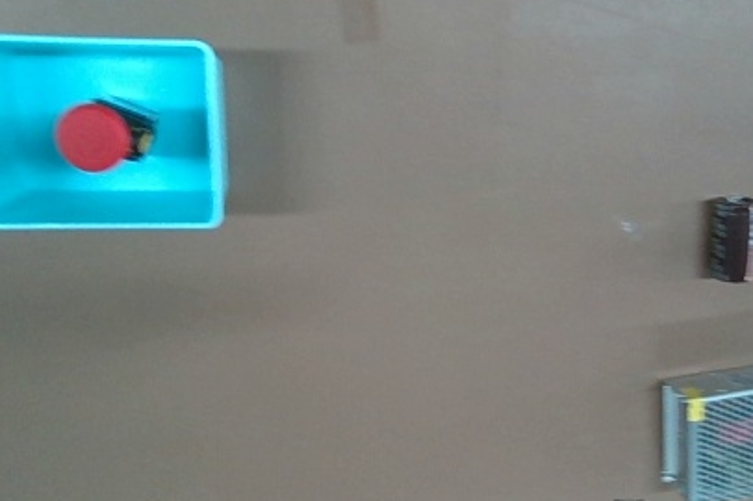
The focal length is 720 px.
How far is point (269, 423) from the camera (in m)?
0.541
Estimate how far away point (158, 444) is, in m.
0.532
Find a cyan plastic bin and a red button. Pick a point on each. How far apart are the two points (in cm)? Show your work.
Cyan plastic bin: pixel (4, 84), depth ≈ 44.0 cm
Red button: pixel (95, 140), depth ≈ 39.6 cm
Gap in the image plane ≈ 8.8 cm
Depth gap = 44.0 - 39.6 = 4.4 cm
Straight-line distance = sqrt(gap in the image plane^2 + depth gap^2) = sqrt(8.8^2 + 4.4^2) = 9.8 cm
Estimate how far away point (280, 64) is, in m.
0.474
